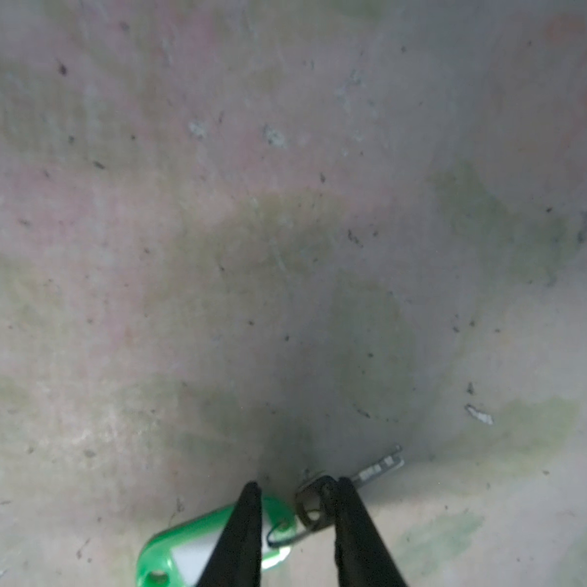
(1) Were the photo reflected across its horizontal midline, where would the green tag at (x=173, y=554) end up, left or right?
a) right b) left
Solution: b
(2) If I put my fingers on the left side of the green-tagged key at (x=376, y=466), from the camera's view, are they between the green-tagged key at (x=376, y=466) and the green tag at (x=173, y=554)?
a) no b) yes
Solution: b
